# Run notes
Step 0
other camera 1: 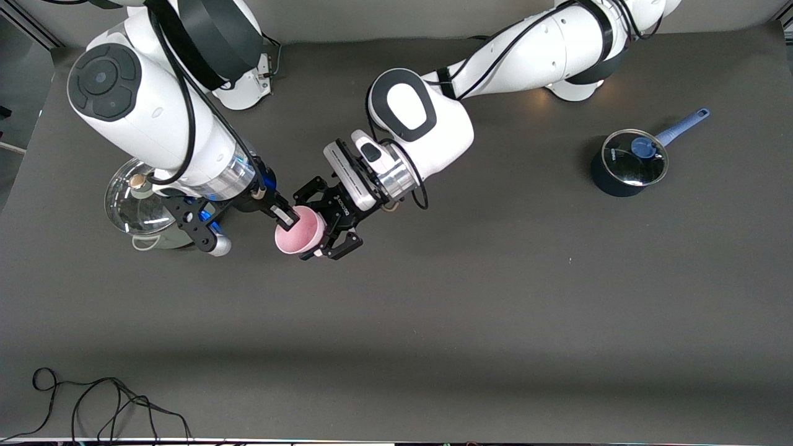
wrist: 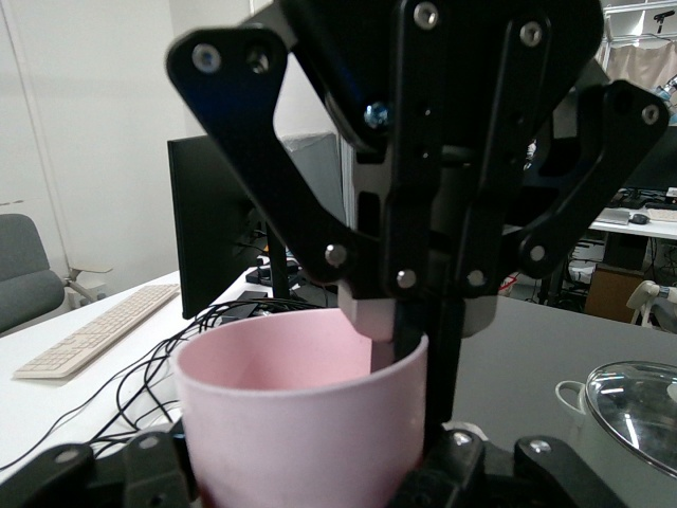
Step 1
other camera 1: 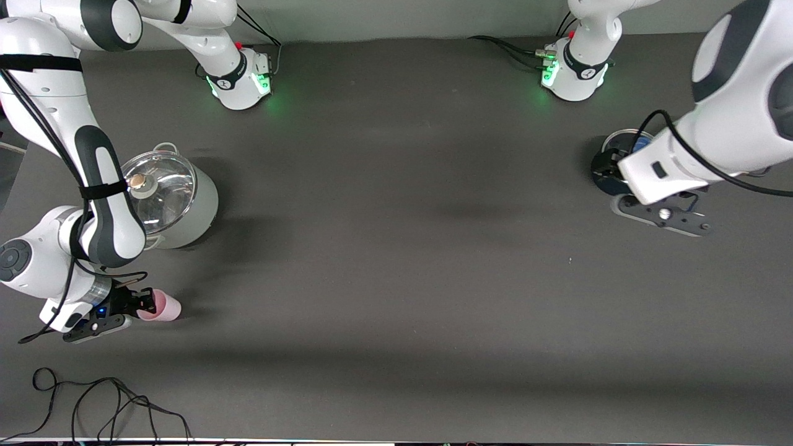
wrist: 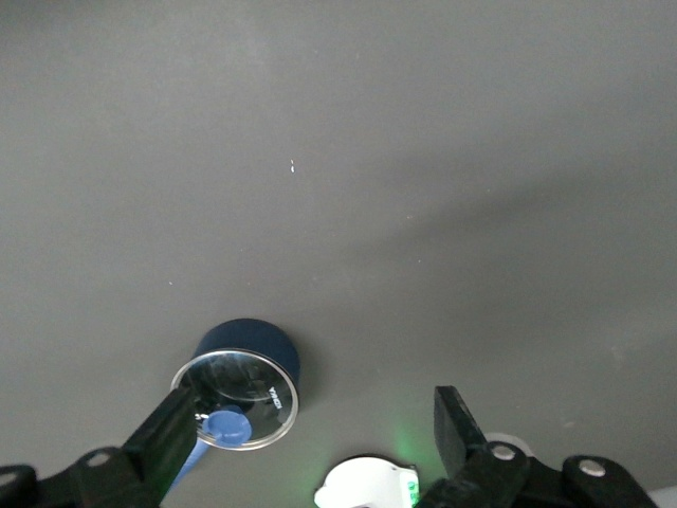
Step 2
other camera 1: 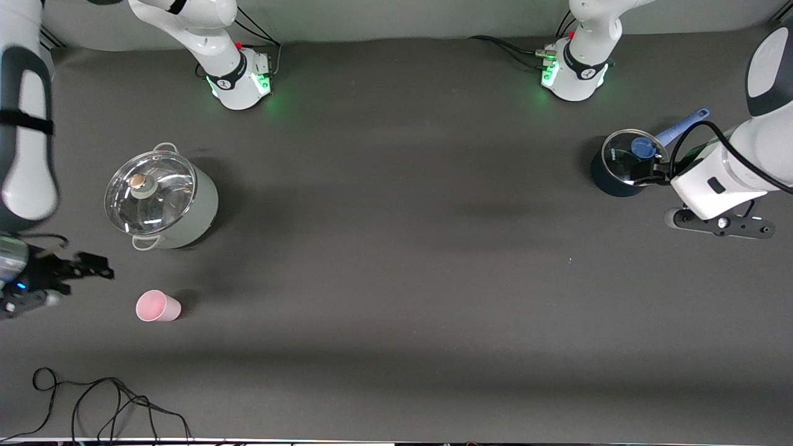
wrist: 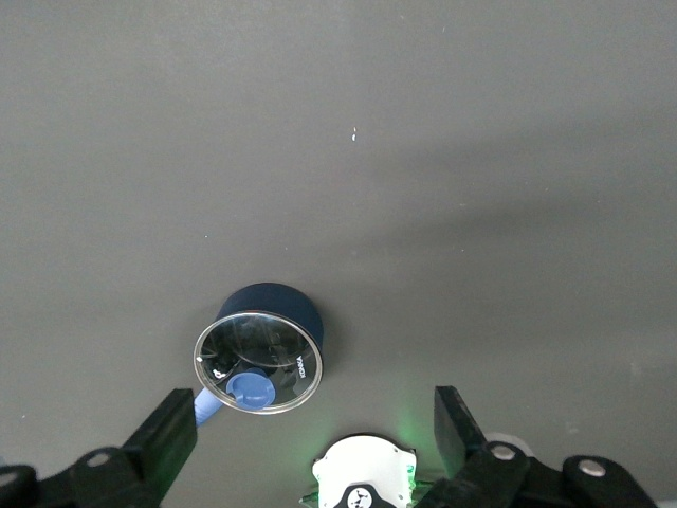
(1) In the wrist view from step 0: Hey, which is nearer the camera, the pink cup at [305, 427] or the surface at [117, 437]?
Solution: The pink cup at [305, 427].
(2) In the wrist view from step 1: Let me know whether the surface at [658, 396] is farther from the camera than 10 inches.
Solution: Yep.
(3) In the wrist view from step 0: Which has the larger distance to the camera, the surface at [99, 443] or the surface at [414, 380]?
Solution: The surface at [99, 443].
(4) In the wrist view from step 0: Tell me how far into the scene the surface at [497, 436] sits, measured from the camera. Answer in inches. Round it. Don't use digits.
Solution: Twenty-six inches.
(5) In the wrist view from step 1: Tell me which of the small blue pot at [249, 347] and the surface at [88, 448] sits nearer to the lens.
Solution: The small blue pot at [249, 347].
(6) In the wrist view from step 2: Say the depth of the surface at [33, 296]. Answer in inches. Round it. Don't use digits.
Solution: Twenty-four inches.
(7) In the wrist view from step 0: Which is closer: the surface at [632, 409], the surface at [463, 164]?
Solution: The surface at [463, 164].
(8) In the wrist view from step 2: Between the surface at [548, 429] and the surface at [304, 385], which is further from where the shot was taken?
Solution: The surface at [548, 429].
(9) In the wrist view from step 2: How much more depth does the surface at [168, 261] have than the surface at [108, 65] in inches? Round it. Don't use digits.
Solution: Four inches.
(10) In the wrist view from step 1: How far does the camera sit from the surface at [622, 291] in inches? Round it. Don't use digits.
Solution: Twenty-three inches.
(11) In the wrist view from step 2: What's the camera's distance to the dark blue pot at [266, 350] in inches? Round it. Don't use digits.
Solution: Twenty-one inches.
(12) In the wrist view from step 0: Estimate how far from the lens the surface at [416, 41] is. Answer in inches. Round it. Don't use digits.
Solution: Three inches.
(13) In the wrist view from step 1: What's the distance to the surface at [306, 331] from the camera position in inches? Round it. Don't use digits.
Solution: Twenty-four inches.
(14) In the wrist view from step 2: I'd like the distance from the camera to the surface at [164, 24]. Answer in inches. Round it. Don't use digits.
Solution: Eighteen inches.
